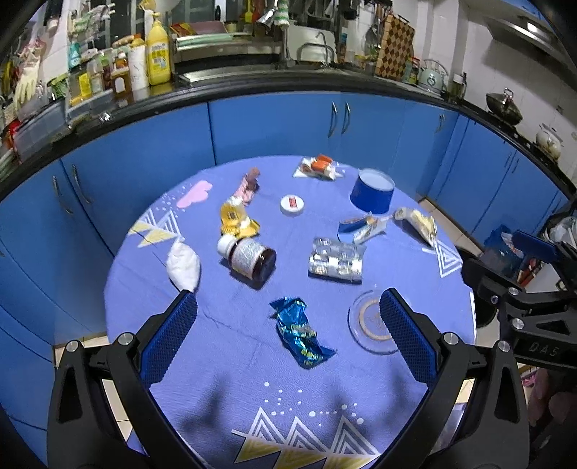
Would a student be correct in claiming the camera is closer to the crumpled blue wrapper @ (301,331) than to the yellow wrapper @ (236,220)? yes
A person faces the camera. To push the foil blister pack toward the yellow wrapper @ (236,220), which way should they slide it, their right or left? right
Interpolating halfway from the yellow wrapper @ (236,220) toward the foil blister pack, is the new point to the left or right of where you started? right
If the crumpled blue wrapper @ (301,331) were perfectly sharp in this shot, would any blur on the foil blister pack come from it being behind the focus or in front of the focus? behind the focus
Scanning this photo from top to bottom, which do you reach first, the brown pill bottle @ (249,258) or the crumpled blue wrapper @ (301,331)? the brown pill bottle
